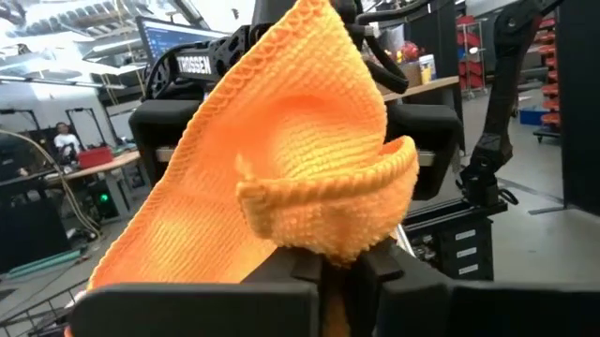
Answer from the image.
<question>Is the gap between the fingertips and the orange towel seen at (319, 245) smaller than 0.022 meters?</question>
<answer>nope</answer>
